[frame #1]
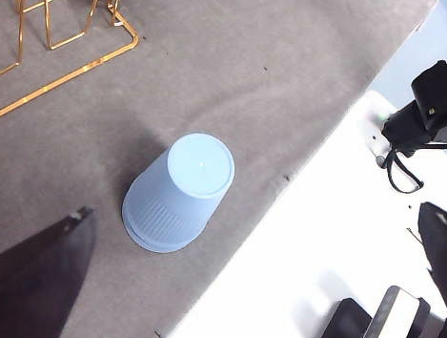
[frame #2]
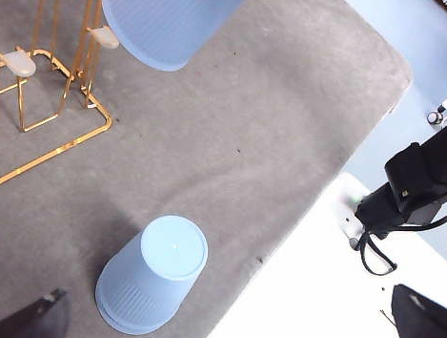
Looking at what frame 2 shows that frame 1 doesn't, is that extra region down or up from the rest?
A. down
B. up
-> B. up
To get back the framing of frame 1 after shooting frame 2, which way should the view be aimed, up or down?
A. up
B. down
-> B. down
